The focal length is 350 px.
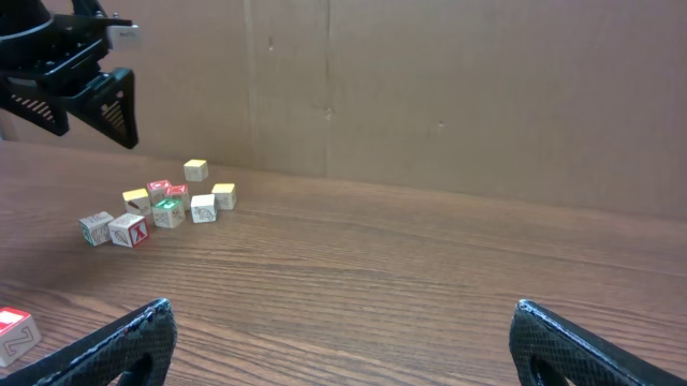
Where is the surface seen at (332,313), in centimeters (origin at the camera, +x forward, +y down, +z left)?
(34.4, 12.1, 0.8)

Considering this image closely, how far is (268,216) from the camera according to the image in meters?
0.516

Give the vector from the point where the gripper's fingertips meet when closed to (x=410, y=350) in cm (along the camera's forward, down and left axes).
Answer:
(21.3, 10.6, -6.2)

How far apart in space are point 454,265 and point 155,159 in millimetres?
621

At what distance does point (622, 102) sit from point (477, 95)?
7.82 inches

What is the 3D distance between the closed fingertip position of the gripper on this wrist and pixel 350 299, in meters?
0.280

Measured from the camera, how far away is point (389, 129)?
23.21 inches

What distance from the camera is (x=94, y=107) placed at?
0.959ft

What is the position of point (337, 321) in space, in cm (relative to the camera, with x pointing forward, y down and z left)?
(33.5, 12.5, 0.3)

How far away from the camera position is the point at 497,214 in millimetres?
539

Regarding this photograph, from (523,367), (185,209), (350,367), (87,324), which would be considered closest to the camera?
(523,367)

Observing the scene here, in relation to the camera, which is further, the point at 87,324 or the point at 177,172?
the point at 177,172

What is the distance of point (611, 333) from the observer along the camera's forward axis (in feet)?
1.080

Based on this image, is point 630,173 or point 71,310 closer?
point 71,310

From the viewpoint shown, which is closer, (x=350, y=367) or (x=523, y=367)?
(x=523, y=367)

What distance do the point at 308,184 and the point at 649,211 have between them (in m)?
0.552

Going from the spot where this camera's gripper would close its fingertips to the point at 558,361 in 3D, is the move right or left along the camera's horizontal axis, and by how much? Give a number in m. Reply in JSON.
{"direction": "right", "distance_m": 0.048}

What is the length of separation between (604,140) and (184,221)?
63.3 centimetres

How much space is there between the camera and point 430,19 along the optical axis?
20.15 inches

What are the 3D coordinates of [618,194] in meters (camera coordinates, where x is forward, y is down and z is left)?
(0.546, 0.005, -0.441)

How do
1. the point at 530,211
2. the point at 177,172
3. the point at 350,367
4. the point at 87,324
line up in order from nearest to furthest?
the point at 350,367, the point at 87,324, the point at 530,211, the point at 177,172

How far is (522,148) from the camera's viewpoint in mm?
553

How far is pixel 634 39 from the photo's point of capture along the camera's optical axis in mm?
464

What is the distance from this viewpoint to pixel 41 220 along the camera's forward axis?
486mm

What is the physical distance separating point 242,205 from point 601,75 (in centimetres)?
55.8

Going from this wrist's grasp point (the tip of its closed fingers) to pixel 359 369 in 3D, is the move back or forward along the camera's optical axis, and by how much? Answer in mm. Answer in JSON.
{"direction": "forward", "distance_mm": 194}

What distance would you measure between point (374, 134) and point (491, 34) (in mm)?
229
